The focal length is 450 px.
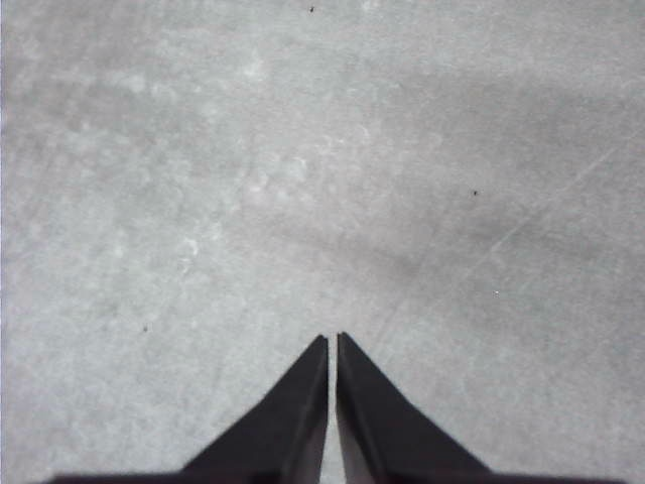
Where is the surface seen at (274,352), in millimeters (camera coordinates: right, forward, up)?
(-33, 269, -66)

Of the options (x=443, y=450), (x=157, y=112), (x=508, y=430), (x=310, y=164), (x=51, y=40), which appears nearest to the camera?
(x=443, y=450)

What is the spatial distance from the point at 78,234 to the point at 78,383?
0.098 metres

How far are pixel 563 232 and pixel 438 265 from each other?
0.070 meters

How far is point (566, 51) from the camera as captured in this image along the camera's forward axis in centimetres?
27.5

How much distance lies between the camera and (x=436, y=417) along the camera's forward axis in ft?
0.800

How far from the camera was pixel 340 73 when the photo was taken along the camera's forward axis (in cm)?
30.2

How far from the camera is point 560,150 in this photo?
0.862 ft

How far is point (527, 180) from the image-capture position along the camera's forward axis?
0.263 metres

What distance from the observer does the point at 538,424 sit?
0.769ft

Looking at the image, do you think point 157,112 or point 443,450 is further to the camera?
point 157,112

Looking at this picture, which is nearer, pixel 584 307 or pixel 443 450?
pixel 443 450

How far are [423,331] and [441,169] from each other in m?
0.096

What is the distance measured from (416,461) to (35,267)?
0.325 meters

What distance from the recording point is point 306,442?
7.8 cm

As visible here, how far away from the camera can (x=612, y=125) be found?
26.0 cm

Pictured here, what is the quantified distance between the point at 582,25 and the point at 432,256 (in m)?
0.168

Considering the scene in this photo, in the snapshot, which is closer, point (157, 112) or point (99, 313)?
point (99, 313)

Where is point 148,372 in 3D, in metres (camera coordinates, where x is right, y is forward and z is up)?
(-0.112, 0.280, -0.081)

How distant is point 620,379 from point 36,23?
47.3 cm

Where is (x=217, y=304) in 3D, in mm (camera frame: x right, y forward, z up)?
(-71, 282, -39)

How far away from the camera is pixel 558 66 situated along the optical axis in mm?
274

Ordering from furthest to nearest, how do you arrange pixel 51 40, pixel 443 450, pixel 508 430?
pixel 51 40 > pixel 508 430 > pixel 443 450
